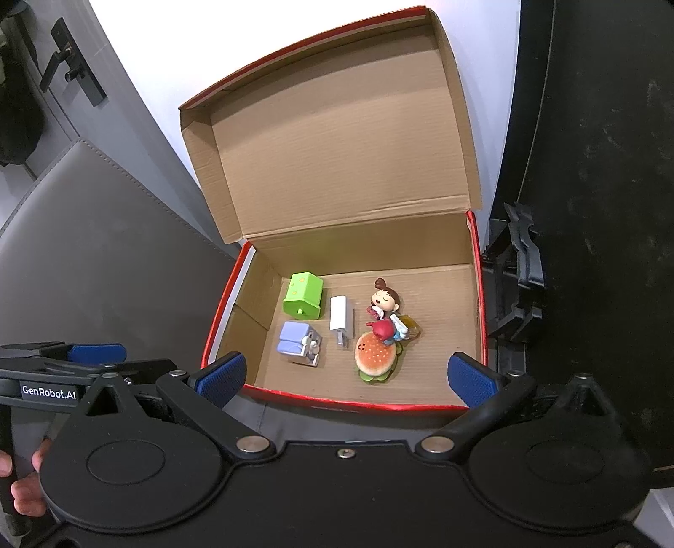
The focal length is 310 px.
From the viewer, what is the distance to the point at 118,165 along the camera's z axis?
0.329 meters

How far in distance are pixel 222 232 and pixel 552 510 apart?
452 millimetres

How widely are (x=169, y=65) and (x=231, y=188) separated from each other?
216 millimetres

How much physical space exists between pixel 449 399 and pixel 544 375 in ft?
0.377

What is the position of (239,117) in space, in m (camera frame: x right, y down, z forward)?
(-0.140, -0.205, 0.357)

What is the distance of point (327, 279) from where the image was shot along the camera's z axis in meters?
0.488

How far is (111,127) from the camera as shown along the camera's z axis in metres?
0.423

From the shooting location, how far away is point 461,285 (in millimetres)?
400

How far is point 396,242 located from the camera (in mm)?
395

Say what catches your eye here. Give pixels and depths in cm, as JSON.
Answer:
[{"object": "box", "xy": [358, 405], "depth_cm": 26.9}]

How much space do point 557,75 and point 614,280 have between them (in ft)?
0.661

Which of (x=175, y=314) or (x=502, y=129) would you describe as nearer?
(x=502, y=129)

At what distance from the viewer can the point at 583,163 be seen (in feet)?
0.649

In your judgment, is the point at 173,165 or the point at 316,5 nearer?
the point at 316,5

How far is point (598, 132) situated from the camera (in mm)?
164

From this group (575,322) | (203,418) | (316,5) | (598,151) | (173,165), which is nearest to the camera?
(203,418)

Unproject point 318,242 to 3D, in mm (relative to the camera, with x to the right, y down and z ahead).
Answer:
(-39, -45, 424)

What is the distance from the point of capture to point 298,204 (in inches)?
15.37
